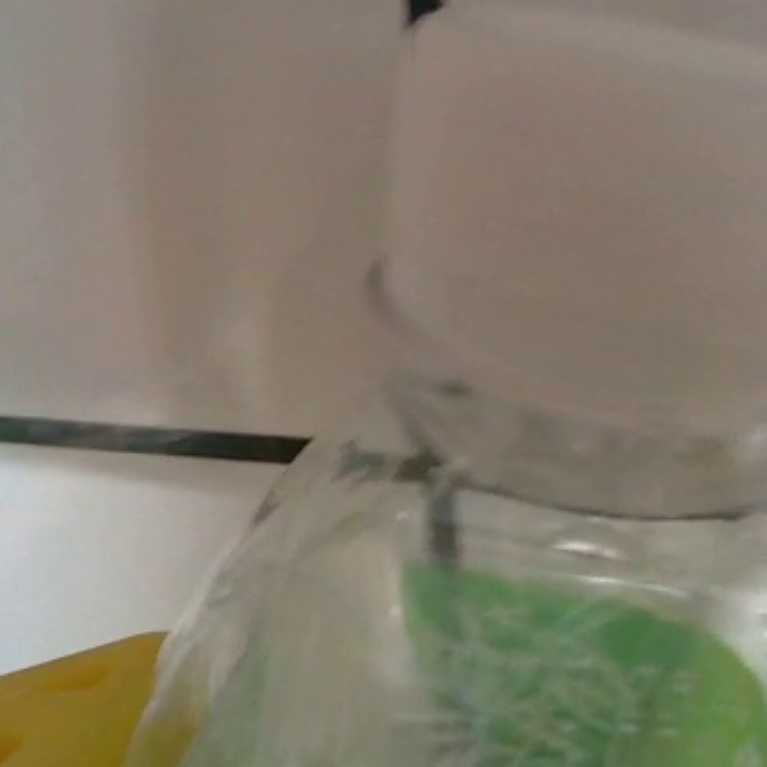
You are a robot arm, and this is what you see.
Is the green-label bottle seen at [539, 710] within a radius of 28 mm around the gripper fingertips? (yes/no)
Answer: Yes.
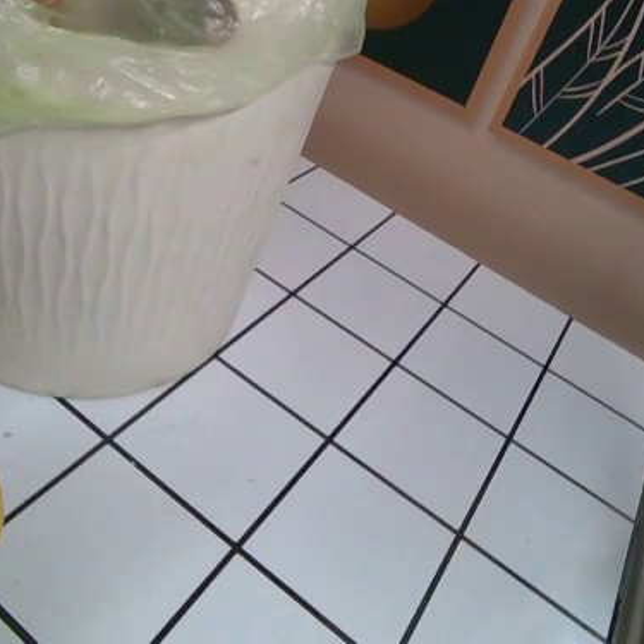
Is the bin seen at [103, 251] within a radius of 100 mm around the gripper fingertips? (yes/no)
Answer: No.
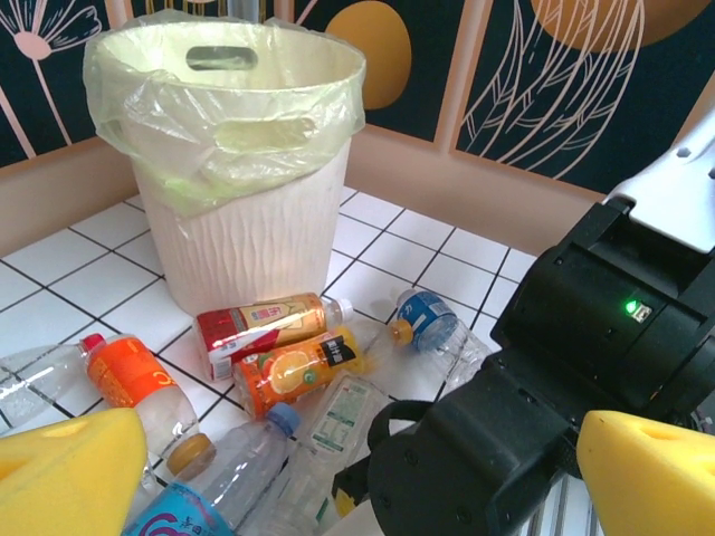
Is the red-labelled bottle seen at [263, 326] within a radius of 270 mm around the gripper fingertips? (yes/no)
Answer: No.
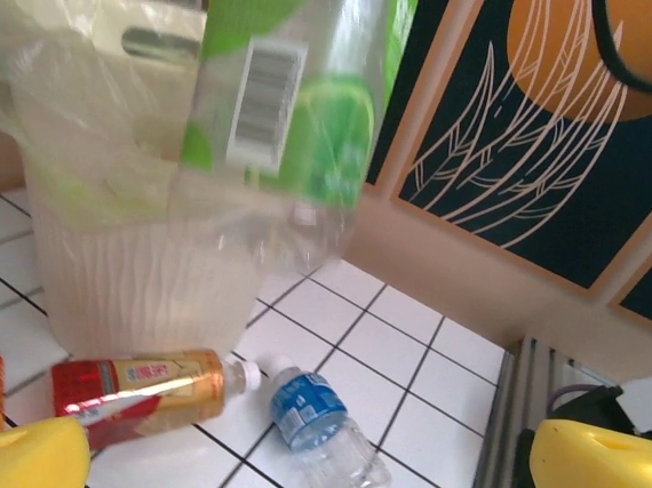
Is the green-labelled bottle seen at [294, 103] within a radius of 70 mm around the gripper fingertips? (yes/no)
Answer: No.
